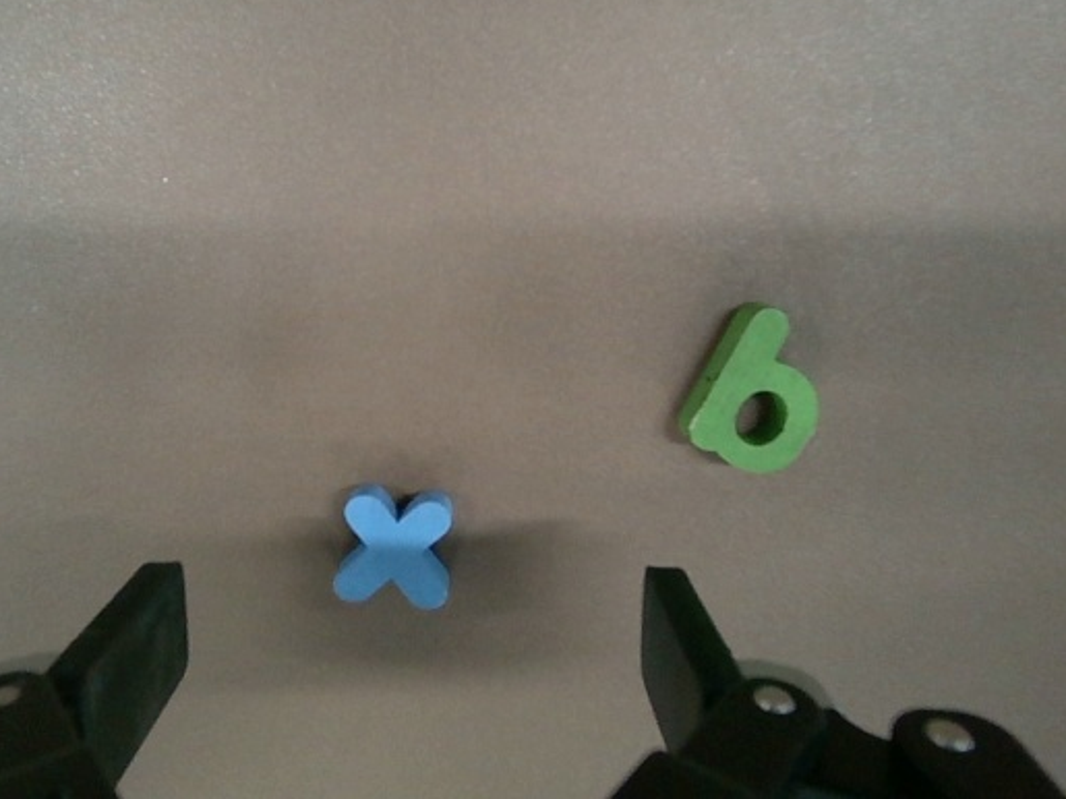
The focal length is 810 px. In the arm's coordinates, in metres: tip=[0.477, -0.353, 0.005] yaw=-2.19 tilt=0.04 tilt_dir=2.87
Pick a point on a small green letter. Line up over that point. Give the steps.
Small green letter: pixel (744, 373)
Where the gripper would land: (414, 604)
Error right in the picture: about 0.068 m
Error up in the picture: about 0.048 m
Picture right, in the arm's axes = (cos(yaw), sin(yaw)) = (cos(-2.19), sin(-2.19)) = (-0.580, -0.814)
Picture up, in the arm's axes = (-sin(yaw), cos(yaw)) = (0.814, -0.580)
Move = error right * picture right + error up * picture up = 0.068 * (-0.580, -0.814) + 0.048 * (0.814, -0.580) = (0.000, -0.083) m
New position = tip + move = (0.477, -0.353) + (0.000, -0.083) = (0.477, -0.436) m
Length of the move = sqrt(0.000^2 + (-0.083)^2) = 0.083 m
Lined up before moving (within 0.02 m)? 0.083 >= 0.02, so no
